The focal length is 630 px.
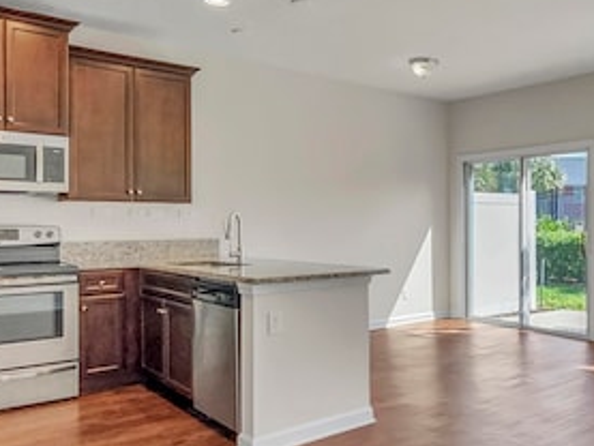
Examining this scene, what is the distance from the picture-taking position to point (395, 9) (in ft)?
15.4

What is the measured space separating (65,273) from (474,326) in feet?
14.7

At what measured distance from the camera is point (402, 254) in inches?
297

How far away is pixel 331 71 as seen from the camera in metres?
6.73

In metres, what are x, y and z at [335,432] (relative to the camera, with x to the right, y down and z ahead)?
(0.24, 1.25, 3.71)

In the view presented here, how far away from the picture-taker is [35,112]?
4.95m

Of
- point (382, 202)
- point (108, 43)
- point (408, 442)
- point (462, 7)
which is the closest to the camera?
point (408, 442)

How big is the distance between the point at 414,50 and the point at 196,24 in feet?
6.09

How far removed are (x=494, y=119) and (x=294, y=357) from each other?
4948 millimetres

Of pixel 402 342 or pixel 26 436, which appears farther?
pixel 402 342

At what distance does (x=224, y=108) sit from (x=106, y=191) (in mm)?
1495

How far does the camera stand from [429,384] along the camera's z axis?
15.5ft

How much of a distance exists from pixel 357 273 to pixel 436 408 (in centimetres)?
118

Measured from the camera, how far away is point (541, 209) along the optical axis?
6.98m

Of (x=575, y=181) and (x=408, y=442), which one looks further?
(x=575, y=181)

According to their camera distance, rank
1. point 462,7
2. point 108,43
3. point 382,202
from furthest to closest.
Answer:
point 382,202 → point 108,43 → point 462,7

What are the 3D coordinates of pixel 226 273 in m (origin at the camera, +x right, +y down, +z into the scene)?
(-0.39, 0.31, 3.93)

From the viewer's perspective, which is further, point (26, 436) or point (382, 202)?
point (382, 202)

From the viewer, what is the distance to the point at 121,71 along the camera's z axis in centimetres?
549

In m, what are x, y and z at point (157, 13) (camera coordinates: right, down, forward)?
(-0.96, -1.53, 5.18)

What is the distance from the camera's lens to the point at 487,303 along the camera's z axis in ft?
25.4

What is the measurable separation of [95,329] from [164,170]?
4.66 feet

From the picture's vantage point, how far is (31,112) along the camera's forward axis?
4.94m
